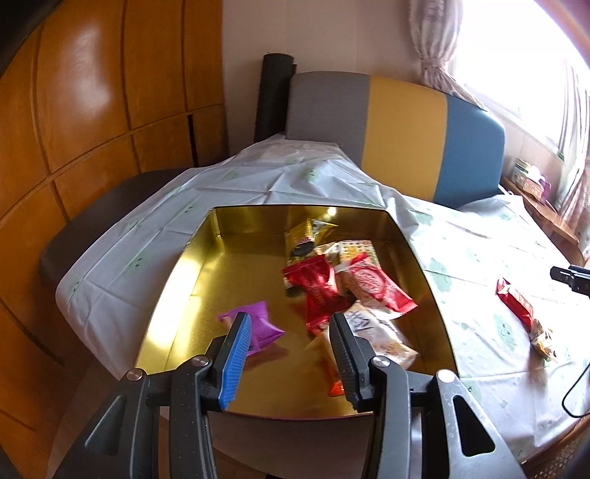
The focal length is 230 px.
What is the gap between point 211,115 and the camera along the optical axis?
42.42 inches

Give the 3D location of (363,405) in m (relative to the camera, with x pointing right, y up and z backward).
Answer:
(0.025, -0.050, -0.062)

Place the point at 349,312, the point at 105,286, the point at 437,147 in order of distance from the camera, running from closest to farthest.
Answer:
1. the point at 349,312
2. the point at 105,286
3. the point at 437,147

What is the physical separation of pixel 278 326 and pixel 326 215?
177mm

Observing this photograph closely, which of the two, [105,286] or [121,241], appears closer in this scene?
[105,286]

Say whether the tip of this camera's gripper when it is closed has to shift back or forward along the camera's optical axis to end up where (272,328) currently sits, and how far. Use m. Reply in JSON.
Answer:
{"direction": "forward", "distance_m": 0.071}

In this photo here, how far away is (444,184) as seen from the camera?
2.703ft

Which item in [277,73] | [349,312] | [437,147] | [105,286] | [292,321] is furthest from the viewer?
[277,73]

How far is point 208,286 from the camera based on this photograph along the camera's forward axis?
27.3 cm

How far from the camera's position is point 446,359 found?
15.3cm

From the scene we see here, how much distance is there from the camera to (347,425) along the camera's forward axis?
0.15m

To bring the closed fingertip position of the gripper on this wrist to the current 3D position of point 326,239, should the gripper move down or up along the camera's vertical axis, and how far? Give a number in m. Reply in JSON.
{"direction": "up", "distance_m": 0.061}

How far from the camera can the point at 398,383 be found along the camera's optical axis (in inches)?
2.38

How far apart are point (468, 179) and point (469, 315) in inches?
35.54

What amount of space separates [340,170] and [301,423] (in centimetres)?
54.4

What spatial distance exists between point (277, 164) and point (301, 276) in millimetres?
450

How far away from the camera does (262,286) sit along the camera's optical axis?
10.78 inches

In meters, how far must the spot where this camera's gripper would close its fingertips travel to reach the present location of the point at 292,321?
0.11

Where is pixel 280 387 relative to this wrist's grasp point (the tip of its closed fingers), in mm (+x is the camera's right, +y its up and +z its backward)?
(-8, -84, -53)

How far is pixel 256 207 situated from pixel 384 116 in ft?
2.77

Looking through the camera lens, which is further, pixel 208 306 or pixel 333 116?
pixel 333 116

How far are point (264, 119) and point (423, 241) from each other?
1.01m

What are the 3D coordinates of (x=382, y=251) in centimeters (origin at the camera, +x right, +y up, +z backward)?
(13.6, 0.8, -31.3)

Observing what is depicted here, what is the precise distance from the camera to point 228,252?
319mm

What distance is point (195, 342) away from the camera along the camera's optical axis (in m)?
0.21

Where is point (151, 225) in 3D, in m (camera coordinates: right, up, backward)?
(-0.276, 0.063, -0.389)

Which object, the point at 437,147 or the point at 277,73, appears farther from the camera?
the point at 277,73
